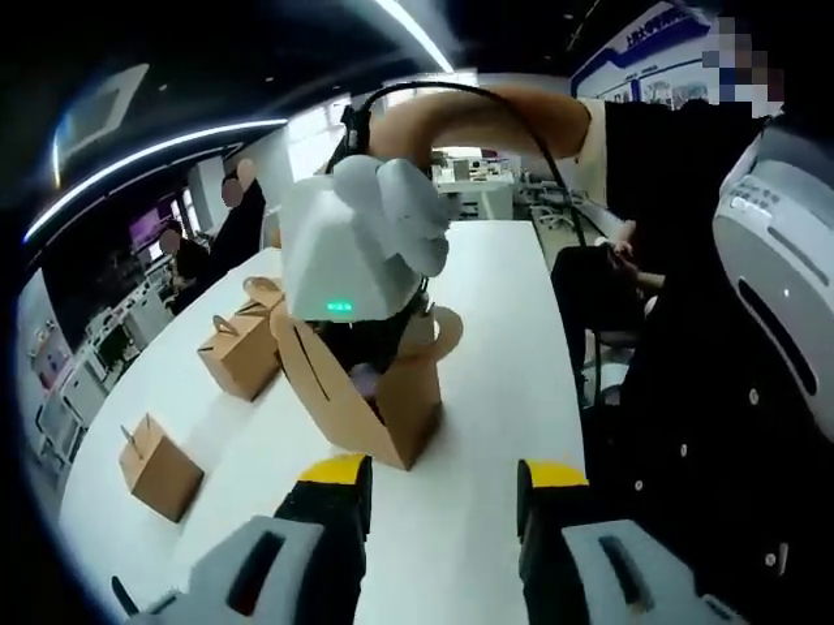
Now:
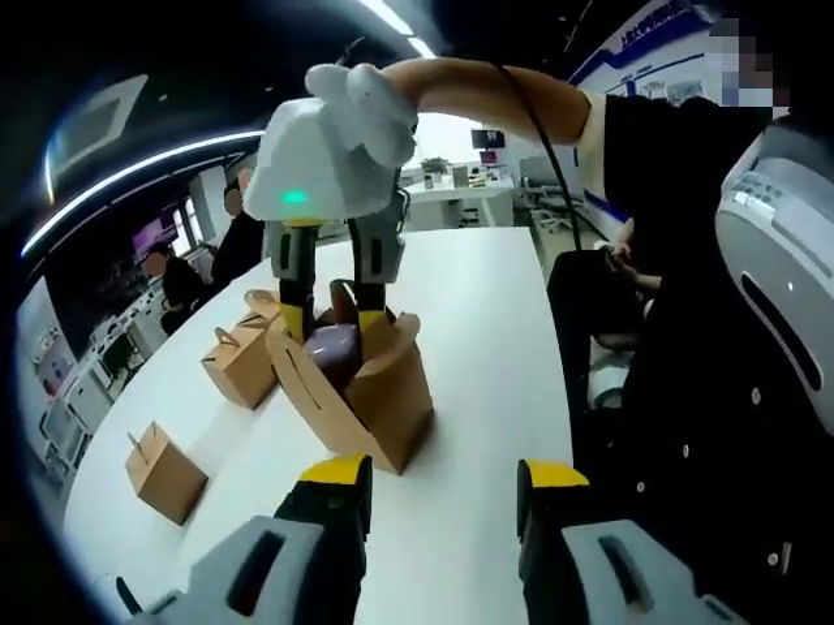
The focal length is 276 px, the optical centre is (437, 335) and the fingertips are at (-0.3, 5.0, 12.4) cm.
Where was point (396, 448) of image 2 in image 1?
[405, 443]
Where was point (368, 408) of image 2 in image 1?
[385, 402]
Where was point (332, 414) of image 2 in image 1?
[343, 406]
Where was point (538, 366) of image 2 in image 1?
[545, 361]
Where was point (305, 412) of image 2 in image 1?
[310, 402]
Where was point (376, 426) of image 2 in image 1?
[391, 421]
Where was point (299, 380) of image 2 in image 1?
[308, 368]
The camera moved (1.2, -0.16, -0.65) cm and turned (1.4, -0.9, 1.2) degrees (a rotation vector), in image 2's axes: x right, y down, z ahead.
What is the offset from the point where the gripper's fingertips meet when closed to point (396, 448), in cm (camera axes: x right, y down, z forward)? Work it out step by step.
In image 1: (405, 443)
Lens distortion: too large to triangulate
Estimated depth: about 23.7 cm
Right of the camera: about -3.7 cm
Down from the camera: about 10.4 cm
From the fingertips = (right, down, depth) - fingertips = (-3.7, 10.4, 23.7) - (-0.3, 5.0, 12.4) = (-3.4, 5.4, 11.3) cm
Would closing now pinch that exact spot? no
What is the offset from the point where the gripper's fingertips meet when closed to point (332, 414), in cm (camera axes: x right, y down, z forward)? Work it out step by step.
In image 1: (343, 406)
Lens distortion: too large to triangulate
Estimated depth: about 20.7 cm
Right of the camera: about -8.5 cm
Down from the camera: about 6.5 cm
From the fingertips = (right, down, depth) - fingertips = (-8.5, 6.5, 20.7) - (-0.3, 5.0, 12.4) = (-8.2, 1.5, 8.3) cm
Would closing now pinch that exact spot? no
